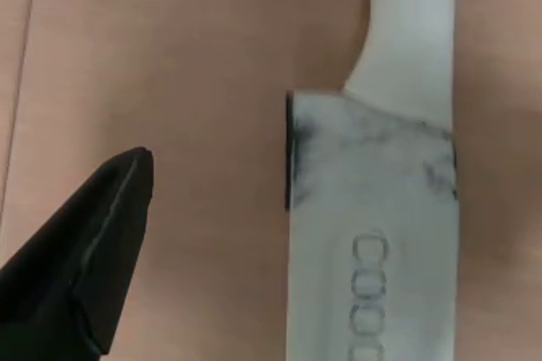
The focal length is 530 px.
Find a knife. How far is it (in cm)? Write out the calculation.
Position in the image: (371, 152)
Endpoints: (288, 170), (455, 175)
Apparent size = sqrt((455 - 288)**2 + (175 - 170)**2) = 167 px
Real size ~ 4.4 cm
Distance from the camera = focal length * real size / apparent size = 530 * 4.4 / 167 = 14.0 cm
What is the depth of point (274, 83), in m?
0.167
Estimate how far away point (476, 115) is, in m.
0.165
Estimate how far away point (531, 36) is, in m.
0.168
